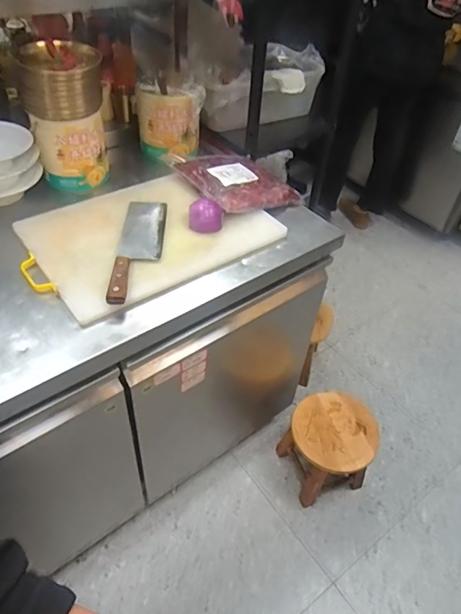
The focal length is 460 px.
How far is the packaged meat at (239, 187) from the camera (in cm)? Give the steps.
Opposite edges: (163, 157), (300, 202)
True size ≈ 33.8 cm
Apparent size = √((300 − 163)² + (202 − 157)²) = 144 px
Depth = focal length × true size ÷ apparent size = 460 × 33.8 ÷ 144 = 108.0 cm
